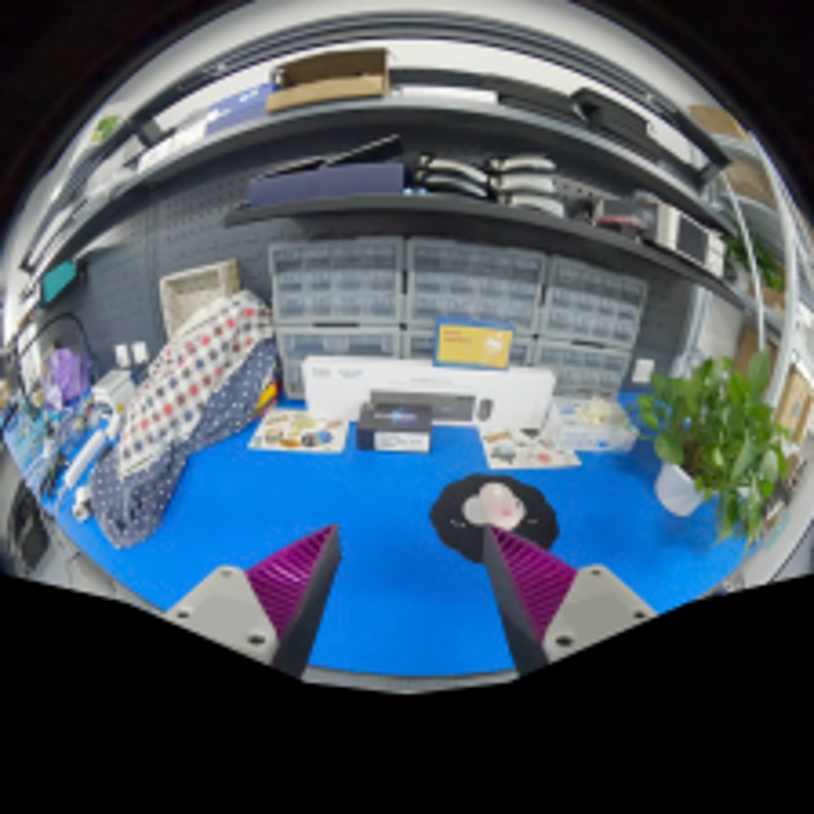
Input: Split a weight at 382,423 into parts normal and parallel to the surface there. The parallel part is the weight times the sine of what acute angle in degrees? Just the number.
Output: 8
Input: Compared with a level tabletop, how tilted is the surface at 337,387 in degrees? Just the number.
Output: 89
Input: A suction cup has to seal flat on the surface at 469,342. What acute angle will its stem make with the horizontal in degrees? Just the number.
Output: 1
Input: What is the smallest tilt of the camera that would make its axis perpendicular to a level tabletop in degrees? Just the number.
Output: 57
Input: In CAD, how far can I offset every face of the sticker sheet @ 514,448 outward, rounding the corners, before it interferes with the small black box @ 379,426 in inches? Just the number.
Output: 4.3
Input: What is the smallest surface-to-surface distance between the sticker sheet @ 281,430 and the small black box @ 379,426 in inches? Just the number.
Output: 1.5
